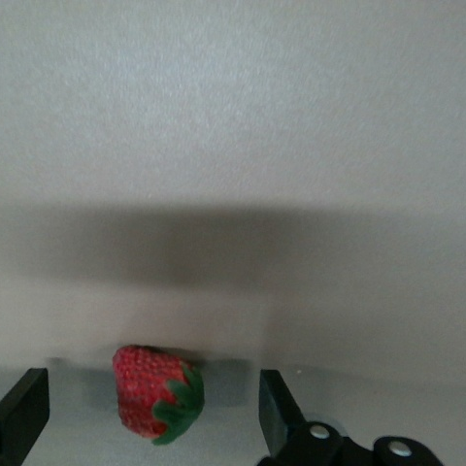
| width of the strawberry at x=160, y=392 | 3.1 cm |
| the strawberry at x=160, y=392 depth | 13.0 cm |
